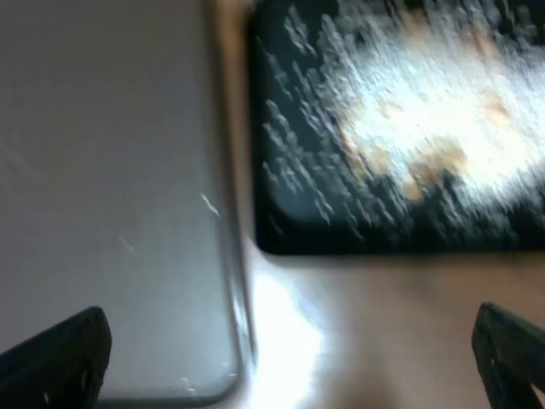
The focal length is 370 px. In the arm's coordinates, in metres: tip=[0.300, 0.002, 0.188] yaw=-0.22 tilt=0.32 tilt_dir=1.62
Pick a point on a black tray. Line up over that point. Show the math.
Black tray: pixel (311, 222)
Spot straight below the gripper: (307, 216)
Offset right in the image ≈ 0.003 m
Offset up in the image ≈ -0.004 m
Image right, in the arm's axes = (cos(yaw), sin(yaw)) = (cos(-0.22), sin(-0.22)) = (0.976, -0.218)
Image up, in the arm's axes = (-sin(yaw), cos(yaw)) = (0.218, 0.976)
Move = offset right · image right + offset up · image up = 0.003 · (0.976, -0.218) + (-0.004) · (0.218, 0.976) = (0.002, -0.005) m
Target = tip + move = (0.300, 0.002) + (0.002, -0.005) = (0.302, -0.003) m
Distance to move = √(0.002² + (-0.005)²) = 0.005 m
Lined up already (within 0.02 m)? 0.005 < 0.02, so yes
